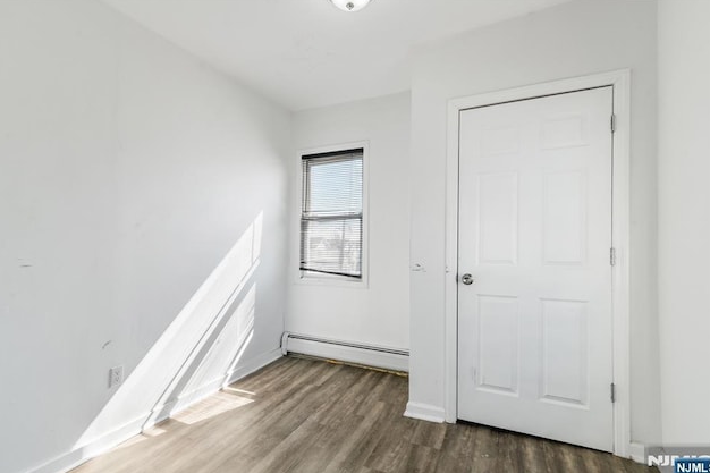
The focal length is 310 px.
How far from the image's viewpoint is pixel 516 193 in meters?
2.05

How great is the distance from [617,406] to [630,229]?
102cm

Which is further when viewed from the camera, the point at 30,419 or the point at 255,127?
the point at 255,127

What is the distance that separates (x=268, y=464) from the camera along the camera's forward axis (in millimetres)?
1741

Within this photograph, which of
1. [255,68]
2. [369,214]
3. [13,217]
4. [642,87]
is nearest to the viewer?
[13,217]

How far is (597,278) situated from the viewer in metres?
1.85

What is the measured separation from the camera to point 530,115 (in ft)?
6.64

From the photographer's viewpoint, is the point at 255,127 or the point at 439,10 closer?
the point at 439,10

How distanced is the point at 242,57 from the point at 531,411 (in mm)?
3290

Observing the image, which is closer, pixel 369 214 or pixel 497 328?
pixel 497 328

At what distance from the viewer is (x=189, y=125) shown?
2.39 m

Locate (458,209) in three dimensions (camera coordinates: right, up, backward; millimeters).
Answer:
(737, 194, -2198)

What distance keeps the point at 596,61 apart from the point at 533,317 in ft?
5.26

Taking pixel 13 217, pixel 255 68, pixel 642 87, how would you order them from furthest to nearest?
1. pixel 255 68
2. pixel 642 87
3. pixel 13 217

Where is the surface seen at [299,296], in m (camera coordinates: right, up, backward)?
(-0.62, -0.67, -3.45)

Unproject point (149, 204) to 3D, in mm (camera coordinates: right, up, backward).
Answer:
(-1417, 218, -2115)

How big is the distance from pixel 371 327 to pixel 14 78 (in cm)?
297

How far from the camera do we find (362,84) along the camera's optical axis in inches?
114

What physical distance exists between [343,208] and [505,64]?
74.1 inches

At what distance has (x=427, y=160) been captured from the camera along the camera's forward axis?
7.48 ft

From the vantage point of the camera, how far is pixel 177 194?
2306mm

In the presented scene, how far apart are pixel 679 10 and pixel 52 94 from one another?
3183mm

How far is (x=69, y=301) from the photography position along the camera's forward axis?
170cm
